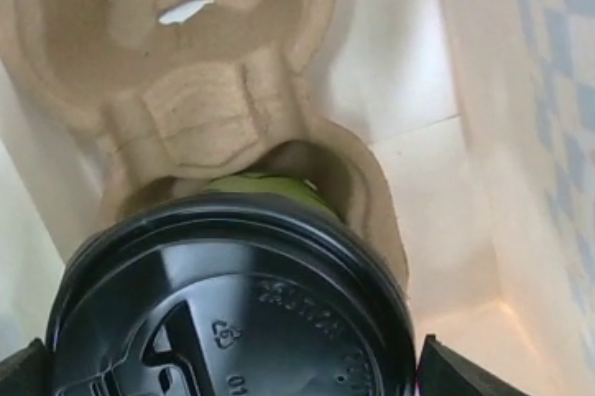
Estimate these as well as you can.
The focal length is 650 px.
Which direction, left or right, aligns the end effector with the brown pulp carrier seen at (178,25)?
Left
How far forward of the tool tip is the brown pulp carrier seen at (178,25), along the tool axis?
11.6cm
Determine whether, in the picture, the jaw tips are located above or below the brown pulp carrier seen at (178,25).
Below
